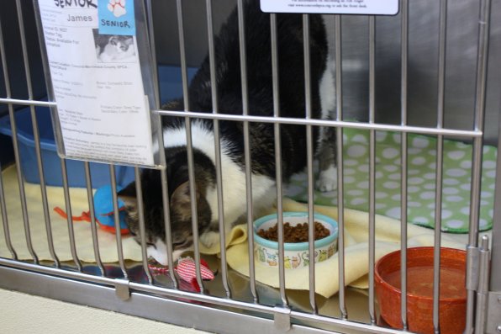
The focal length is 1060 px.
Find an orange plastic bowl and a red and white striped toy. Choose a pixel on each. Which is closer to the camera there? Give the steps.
Orange plastic bowl: at (423, 289), depth ≈ 138.9 cm
Red and white striped toy: at (187, 271), depth ≈ 156.4 cm
Comparison: 138.9 < 156.4
Answer: orange plastic bowl
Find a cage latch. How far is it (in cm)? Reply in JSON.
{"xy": [482, 286], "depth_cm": 125.9}
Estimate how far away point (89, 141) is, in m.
1.419
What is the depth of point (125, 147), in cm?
139.5
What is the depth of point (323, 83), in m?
1.899
